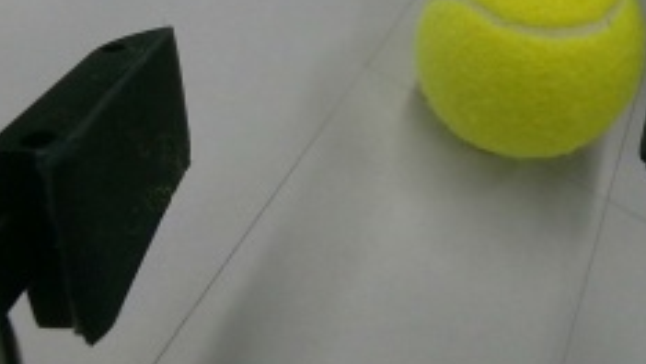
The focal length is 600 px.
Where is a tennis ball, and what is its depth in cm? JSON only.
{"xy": [531, 37], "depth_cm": 15.1}
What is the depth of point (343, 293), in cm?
16.0
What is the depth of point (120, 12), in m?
0.194
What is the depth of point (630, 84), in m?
0.163
